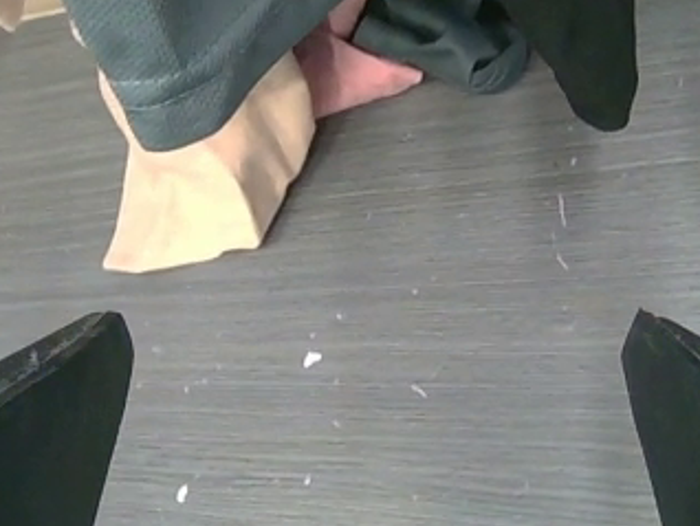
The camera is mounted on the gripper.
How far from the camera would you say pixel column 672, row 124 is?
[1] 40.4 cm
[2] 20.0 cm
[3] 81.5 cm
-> 1
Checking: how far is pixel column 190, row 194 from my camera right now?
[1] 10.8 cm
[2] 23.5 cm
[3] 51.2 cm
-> 3
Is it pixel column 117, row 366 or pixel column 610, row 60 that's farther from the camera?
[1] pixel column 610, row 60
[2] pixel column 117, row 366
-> 1
